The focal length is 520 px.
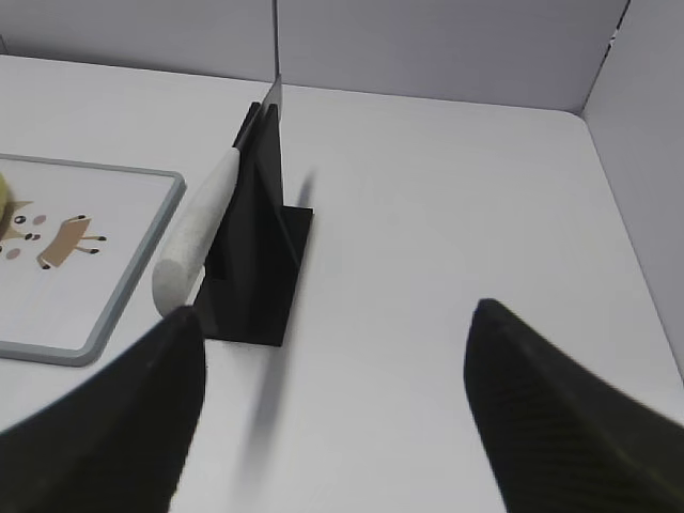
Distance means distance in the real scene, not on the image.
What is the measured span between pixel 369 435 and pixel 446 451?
5.2 centimetres

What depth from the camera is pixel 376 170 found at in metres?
0.569

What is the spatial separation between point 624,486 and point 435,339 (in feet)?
1.188

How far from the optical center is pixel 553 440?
3.14 inches

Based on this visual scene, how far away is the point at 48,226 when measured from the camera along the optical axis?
479 mm

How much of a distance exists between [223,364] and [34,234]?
0.223 metres

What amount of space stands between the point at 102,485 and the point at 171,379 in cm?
2.8

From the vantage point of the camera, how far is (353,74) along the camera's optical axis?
68.3cm

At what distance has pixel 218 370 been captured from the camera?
0.390m

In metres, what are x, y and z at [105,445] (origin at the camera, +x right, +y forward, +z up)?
(-0.032, 0.071, -0.028)

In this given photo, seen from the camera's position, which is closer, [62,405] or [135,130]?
[62,405]

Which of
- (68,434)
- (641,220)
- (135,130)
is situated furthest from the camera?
(135,130)

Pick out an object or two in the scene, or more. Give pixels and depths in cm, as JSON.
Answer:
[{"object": "side panel", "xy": [641, 139], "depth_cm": 51.6}]

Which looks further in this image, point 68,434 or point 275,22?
point 275,22

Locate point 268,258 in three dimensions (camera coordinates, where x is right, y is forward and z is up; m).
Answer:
(-0.064, 0.445, -0.018)

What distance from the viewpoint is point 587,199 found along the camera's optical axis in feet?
1.799

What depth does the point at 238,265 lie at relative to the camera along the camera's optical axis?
0.363 m

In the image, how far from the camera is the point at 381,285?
454 millimetres
